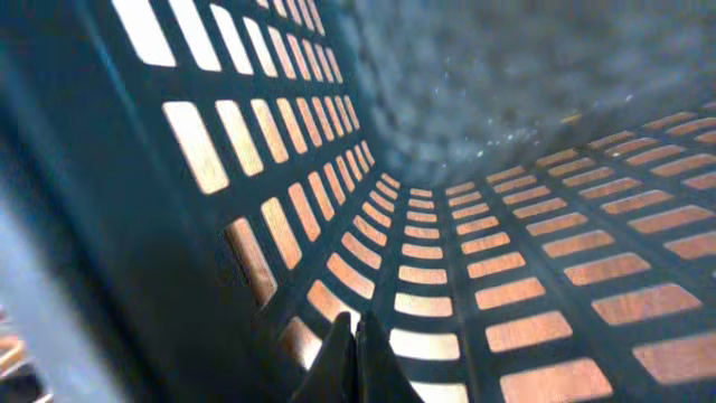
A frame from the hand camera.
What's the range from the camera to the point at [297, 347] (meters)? I'd estimate 0.104 meters.
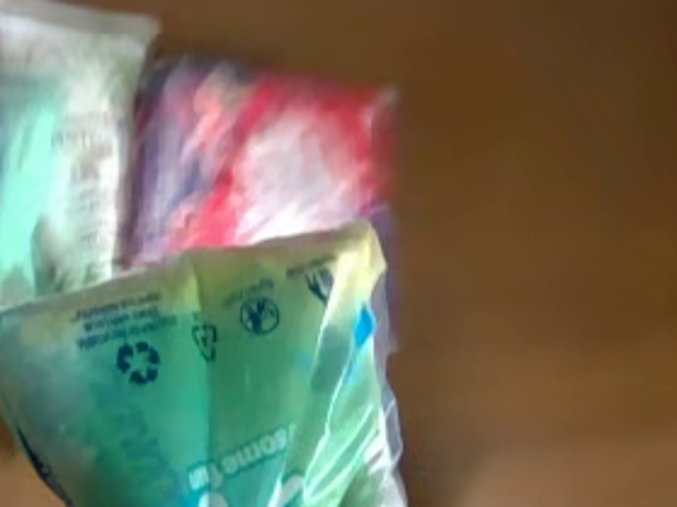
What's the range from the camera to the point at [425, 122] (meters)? I'd estimate 0.499 meters.
